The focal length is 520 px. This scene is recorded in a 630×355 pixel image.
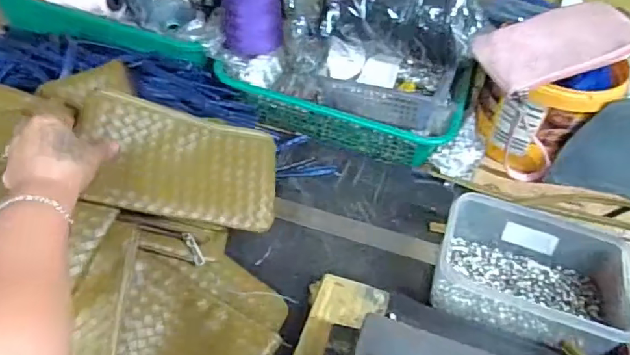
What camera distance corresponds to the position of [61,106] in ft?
1.667

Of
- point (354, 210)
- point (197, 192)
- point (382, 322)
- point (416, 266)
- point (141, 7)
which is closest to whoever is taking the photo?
point (382, 322)

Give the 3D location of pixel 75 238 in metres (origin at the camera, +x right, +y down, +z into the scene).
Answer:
(-0.211, 0.053, 0.454)

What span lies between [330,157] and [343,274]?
18.1 centimetres

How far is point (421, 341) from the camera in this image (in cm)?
44.8

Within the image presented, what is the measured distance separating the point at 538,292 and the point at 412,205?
18.0 centimetres

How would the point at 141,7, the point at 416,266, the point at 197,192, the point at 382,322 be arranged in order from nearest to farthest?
the point at 382,322 < the point at 197,192 < the point at 416,266 < the point at 141,7

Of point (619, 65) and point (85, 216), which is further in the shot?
point (619, 65)

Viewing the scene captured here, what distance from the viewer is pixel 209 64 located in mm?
727

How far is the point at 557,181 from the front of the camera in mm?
745

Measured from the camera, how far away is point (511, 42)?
25.88 inches

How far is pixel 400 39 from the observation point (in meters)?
0.673

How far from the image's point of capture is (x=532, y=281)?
0.593 metres

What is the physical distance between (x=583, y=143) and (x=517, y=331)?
0.333m

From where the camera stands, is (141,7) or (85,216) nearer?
(85,216)

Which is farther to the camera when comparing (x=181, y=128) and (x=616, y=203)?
(x=616, y=203)

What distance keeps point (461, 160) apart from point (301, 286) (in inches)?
11.17

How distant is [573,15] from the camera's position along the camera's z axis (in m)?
0.711

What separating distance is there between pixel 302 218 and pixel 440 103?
0.863ft

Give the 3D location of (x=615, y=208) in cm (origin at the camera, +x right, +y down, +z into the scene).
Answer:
(41.6, 4.3, 71.5)

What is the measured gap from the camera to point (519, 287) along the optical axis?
0.585 meters

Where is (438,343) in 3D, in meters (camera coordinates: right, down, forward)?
(0.107, 0.144, 0.449)

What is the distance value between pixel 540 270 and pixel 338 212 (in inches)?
9.80
